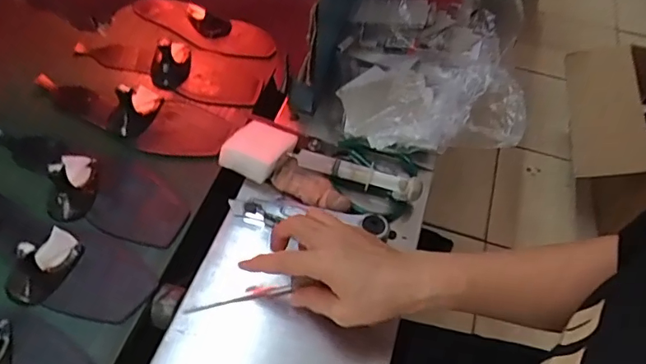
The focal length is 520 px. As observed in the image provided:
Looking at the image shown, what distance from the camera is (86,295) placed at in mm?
502

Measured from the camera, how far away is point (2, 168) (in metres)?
0.588

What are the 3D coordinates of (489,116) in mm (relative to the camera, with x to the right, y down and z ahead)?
(209, -82, 653)

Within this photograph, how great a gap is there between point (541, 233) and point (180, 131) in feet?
4.884

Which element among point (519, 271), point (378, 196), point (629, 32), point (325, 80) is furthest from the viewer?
point (629, 32)

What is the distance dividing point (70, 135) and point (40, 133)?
0.038m

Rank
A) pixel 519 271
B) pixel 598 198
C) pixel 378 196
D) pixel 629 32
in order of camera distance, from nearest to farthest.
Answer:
pixel 519 271
pixel 378 196
pixel 598 198
pixel 629 32

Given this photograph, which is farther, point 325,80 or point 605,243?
point 325,80

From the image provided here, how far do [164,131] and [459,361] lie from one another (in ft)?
1.395

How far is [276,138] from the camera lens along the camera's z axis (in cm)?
58.2

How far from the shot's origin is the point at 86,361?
1.537 ft

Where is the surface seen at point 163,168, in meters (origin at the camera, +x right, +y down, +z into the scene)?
(-0.185, -0.016, 0.605)

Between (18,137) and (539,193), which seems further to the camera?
(539,193)

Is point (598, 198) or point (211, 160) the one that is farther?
point (598, 198)

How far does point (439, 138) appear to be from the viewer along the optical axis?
1.965 feet

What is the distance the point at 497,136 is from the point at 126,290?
0.444m

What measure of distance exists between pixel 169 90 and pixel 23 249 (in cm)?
27.8

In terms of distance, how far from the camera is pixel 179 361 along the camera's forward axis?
45.3 cm

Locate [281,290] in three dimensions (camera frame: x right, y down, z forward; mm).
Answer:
(-39, 104, 502)

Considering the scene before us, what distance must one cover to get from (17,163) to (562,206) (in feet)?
5.373

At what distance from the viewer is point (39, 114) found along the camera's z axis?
63.6 centimetres

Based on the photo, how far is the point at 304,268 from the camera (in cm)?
44.7

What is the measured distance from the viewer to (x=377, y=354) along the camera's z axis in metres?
0.475
